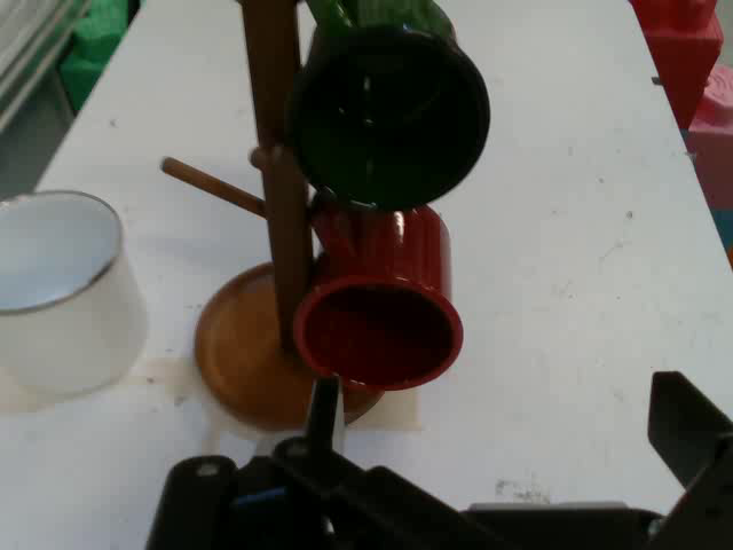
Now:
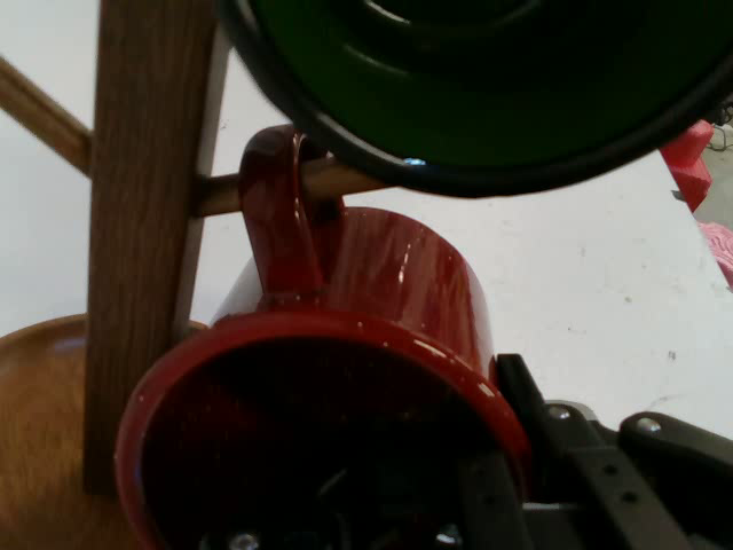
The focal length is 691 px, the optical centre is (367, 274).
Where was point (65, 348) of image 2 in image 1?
[254, 284]
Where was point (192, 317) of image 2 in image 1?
[314, 253]
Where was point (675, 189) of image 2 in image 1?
[654, 75]
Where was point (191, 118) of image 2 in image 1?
[299, 190]
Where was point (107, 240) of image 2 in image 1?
[275, 239]
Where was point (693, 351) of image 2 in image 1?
[648, 209]
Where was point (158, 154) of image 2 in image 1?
[290, 205]
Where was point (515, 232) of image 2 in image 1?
[519, 146]
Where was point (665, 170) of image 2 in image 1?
[649, 58]
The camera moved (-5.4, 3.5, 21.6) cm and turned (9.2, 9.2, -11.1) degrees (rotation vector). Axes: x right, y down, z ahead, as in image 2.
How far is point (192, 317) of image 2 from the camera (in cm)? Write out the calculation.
Same point in image 1: (314, 253)
Lens distortion: small
With the camera's turn undone = (314, 253) rotated by (-9.2, -9.2, 11.1) degrees = (194, 344)
Shift in y = 344 - 317 = 27 px
Pixels from centre = 344 - 274 = 70 px
Depth = (focal length * move down - pixels from centre * move ahead) / shift = (691 * 3.5 - 70 * 21.6) / 27 = (2418.5 - 1512) / 27 = 906.5 / 27 = 33.6 cm
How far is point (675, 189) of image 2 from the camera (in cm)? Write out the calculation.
Same point in image 1: (654, 75)
Lens distortion: small
With the camera's turn undone = (654, 75) rotated by (-9.2, -9.2, 11.1) degrees = (545, 241)
Shift in x = 545 - 675 = -130 px
Pixels from centre = 545 - 367 = 178 px
Depth = (focal length * move right - pixels from centre * move ahead) / shift = (691 * (-5.4) - 178 * 21.6) / (-130) = (-3731.4 - 3844.8) / (-130) = -7576.2 / (-130) = 58.3 cm
